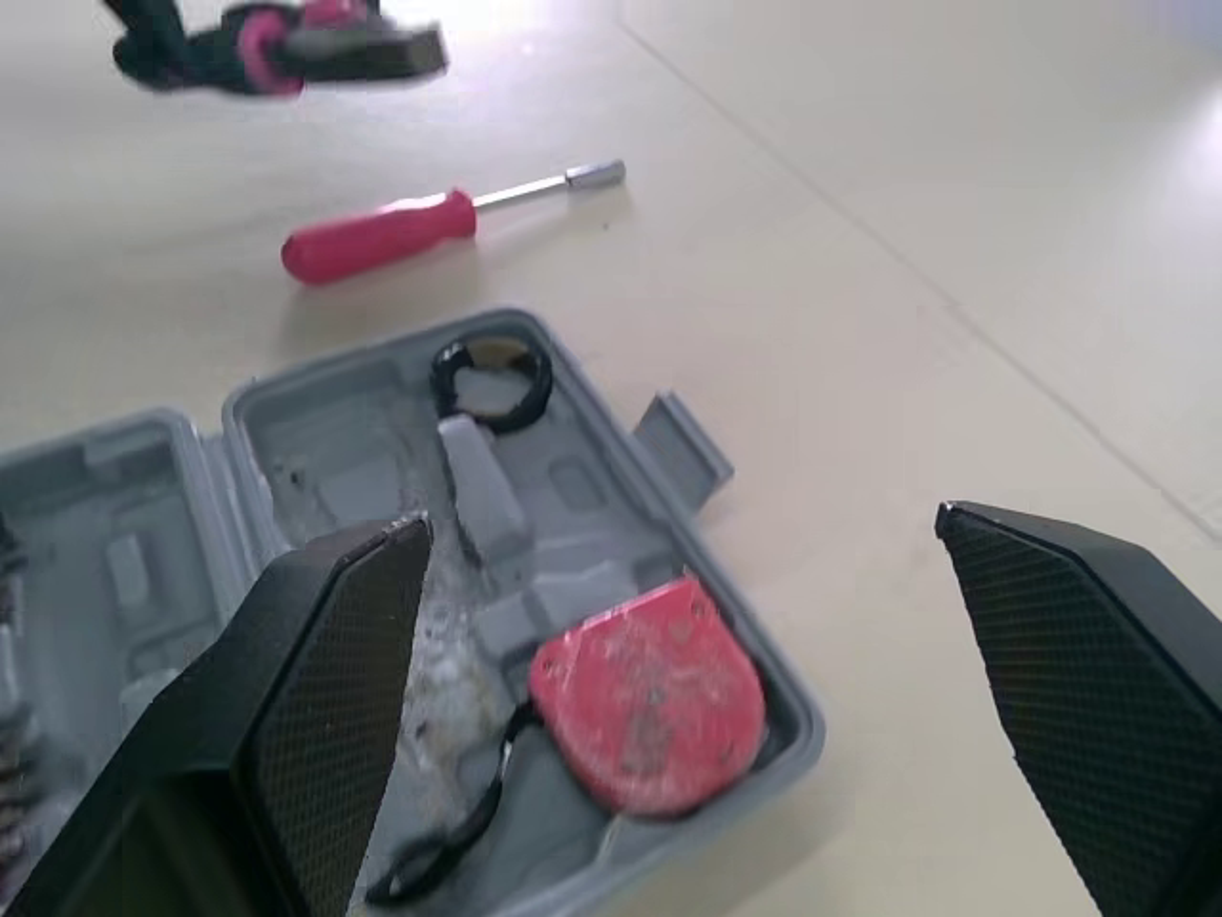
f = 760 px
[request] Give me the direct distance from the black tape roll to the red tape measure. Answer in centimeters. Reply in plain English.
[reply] The black tape roll and the red tape measure are 14.1 centimetres apart.
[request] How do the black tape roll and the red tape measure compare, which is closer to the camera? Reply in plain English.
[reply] In the comparison between the black tape roll and the red tape measure, the closer to the camera is the red tape measure.
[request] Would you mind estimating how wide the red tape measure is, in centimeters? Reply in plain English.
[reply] The estimated width of the red tape measure is 5.8 centimetres.
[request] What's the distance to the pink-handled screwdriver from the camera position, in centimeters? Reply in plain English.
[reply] The pink-handled screwdriver has a depth from the camera of 33.3 centimetres.
